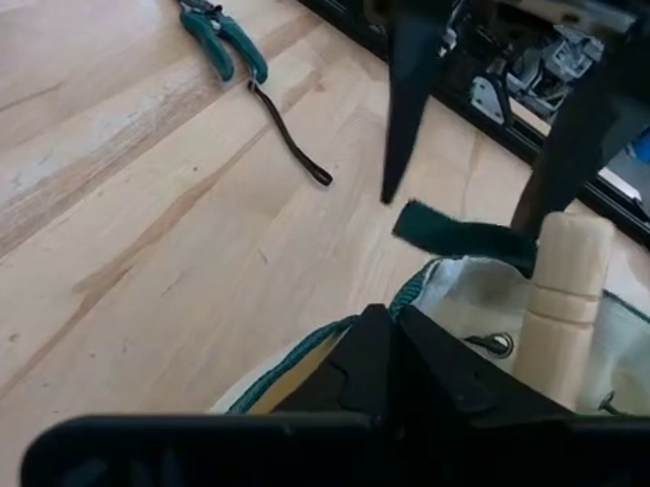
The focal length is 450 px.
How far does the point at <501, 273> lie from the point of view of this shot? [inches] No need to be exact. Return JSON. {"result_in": 5}
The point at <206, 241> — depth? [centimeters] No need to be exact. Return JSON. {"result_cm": 28}
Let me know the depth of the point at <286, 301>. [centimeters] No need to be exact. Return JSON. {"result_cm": 28}
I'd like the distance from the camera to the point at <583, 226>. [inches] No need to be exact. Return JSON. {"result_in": 4}
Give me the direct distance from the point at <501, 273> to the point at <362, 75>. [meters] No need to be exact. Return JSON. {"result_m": 0.42}
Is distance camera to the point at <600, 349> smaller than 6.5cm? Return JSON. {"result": false}
